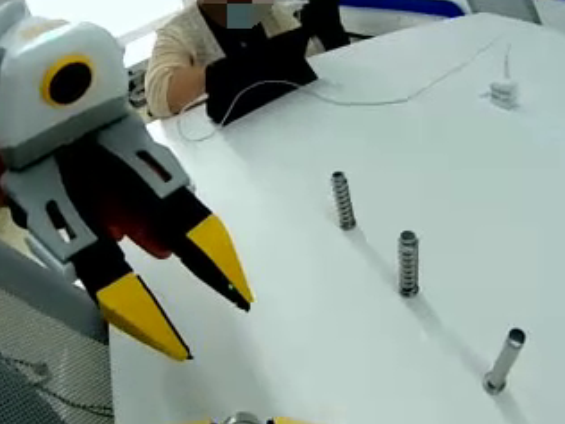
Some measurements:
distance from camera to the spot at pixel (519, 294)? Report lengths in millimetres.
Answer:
249 mm
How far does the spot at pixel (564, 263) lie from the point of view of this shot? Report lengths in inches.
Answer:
10.0 in
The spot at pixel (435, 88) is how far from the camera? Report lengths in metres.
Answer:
0.572 m
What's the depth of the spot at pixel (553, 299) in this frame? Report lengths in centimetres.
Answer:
23.4 cm
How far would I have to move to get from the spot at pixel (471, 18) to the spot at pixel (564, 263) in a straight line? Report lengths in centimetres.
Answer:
99.1 cm
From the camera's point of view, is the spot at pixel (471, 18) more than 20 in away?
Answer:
yes
